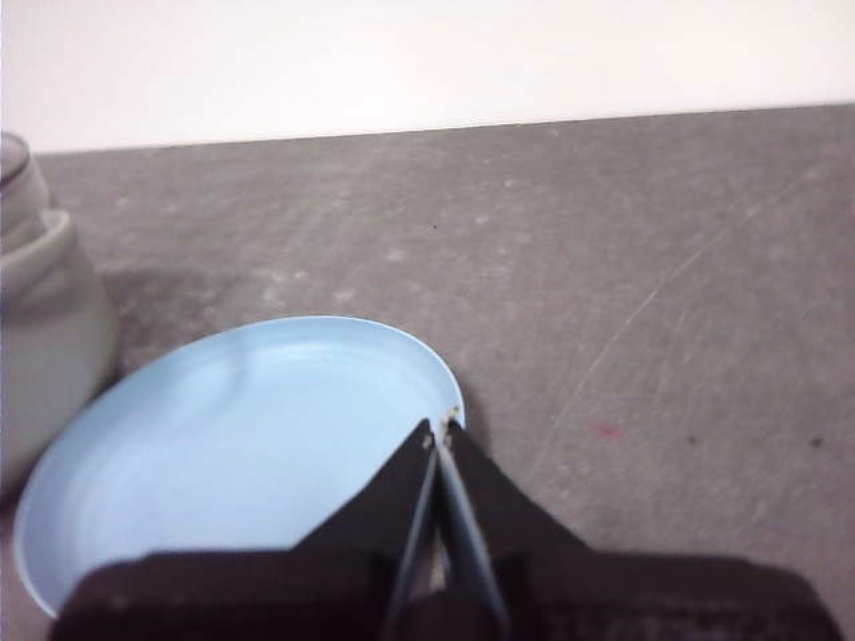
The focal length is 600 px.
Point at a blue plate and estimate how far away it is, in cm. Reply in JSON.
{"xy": [238, 440], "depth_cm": 31.6}
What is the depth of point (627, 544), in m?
0.240
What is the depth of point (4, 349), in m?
0.266
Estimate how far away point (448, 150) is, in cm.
68.3
